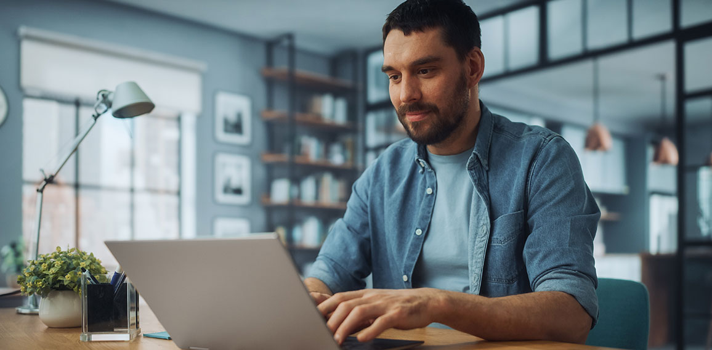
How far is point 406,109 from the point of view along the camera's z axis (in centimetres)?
133

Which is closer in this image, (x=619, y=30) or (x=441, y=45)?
(x=441, y=45)

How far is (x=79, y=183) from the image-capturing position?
4.62m

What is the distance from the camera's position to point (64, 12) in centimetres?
461

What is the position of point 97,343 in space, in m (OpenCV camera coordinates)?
(-0.44, 0.29, 1.01)

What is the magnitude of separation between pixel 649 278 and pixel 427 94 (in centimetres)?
537

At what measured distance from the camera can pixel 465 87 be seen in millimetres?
1366

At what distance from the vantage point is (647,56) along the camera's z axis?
20.7ft

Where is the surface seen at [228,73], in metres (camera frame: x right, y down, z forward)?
(-1.20, -0.95, 5.58)

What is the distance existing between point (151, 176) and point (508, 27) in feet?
10.4

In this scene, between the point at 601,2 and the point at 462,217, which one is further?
the point at 601,2

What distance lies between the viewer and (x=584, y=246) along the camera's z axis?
1.09 metres

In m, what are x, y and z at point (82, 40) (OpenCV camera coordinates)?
(-2.12, -1.04, 4.62)

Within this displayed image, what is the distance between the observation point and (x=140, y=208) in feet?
16.3

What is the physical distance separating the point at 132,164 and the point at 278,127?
1.49m

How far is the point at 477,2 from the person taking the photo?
480cm

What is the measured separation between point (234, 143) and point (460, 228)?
14.5 ft

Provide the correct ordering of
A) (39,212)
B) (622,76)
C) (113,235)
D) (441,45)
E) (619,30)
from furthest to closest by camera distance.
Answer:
1. (622,76)
2. (113,235)
3. (619,30)
4. (39,212)
5. (441,45)

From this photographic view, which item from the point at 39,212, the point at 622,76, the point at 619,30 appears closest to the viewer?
the point at 39,212

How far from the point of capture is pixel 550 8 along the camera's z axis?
4422 millimetres

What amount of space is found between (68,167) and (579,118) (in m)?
6.79

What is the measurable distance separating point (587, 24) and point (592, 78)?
328 cm

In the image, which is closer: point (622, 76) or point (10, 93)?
point (10, 93)
